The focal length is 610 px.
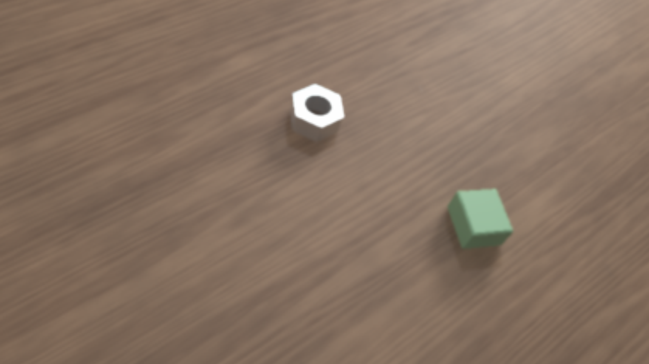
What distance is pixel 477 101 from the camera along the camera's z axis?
47.7 cm

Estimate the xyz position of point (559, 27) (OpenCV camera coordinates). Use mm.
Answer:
(210, -138, 553)

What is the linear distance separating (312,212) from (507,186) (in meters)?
0.145

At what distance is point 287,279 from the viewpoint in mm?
358

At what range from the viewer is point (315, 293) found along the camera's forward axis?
0.356 meters

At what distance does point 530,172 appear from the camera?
0.445 metres

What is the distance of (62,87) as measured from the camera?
1.334ft

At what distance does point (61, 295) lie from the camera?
32.7 cm

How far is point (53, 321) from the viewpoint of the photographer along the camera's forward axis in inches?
12.51

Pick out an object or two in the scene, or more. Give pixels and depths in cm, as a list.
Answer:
- nut (316,104): 43.3 cm
- block (479,219): 38.6 cm

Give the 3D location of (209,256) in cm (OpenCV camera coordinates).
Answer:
(-6.7, 4.4, 35.7)

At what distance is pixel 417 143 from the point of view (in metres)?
0.440
